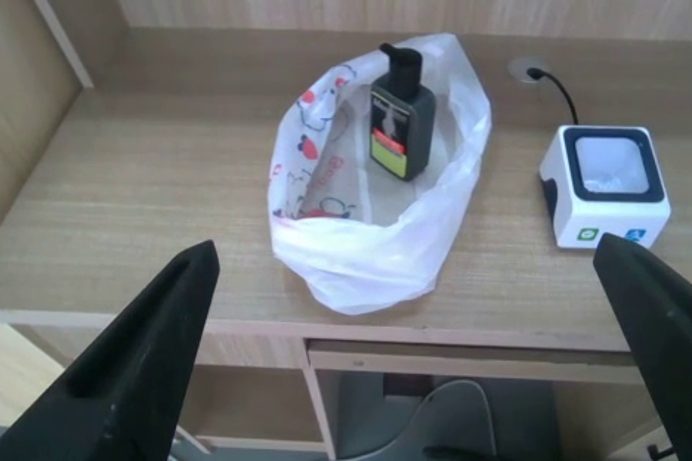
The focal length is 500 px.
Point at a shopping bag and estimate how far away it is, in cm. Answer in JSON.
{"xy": [360, 235], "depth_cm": 39.0}
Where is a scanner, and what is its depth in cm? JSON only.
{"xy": [602, 186], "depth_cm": 46.3}
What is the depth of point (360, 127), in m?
0.59
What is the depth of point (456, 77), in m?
0.55
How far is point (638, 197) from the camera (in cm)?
45.8
